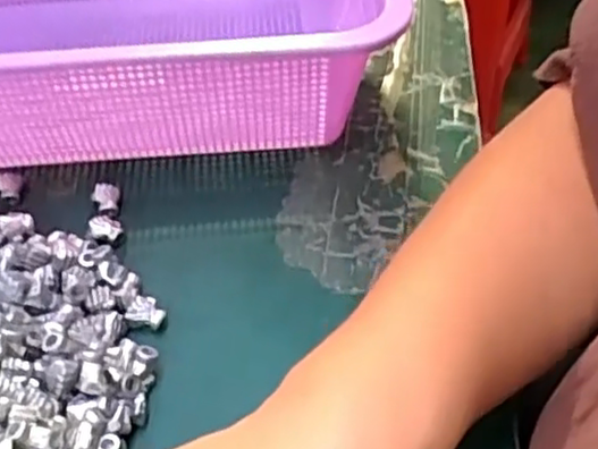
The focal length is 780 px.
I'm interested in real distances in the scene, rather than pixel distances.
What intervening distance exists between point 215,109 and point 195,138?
0.086 feet

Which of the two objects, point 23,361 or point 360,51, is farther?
point 360,51

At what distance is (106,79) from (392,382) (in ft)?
0.64

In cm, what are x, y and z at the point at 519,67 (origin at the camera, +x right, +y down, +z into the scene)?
(46.9, -33.2, 172.0)

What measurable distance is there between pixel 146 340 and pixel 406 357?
15.1 centimetres

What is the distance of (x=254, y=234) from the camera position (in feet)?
1.27

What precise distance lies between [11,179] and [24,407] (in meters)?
0.16

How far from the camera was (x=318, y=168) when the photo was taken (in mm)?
417

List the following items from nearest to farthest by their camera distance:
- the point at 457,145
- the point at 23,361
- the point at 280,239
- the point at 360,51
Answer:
the point at 23,361
the point at 360,51
the point at 280,239
the point at 457,145

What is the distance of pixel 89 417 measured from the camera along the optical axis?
291mm

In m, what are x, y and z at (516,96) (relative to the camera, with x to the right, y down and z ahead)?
(0.479, -0.277, 1.766)

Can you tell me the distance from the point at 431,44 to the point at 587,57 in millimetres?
217

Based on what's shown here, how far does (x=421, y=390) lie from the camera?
0.23 metres

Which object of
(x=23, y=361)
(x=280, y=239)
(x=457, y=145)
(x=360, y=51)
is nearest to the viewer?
(x=23, y=361)

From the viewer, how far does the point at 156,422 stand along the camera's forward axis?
1.055ft

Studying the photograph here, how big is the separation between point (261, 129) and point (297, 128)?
0.058 ft

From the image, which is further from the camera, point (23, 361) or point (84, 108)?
point (84, 108)

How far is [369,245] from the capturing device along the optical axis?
38.1 cm

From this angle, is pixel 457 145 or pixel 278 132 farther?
pixel 457 145

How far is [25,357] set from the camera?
30.8 centimetres

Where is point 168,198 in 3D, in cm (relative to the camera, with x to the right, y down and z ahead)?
(-6.7, -1.3, 40.2)

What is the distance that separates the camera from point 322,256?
376 millimetres

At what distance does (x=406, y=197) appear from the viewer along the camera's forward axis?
399 millimetres
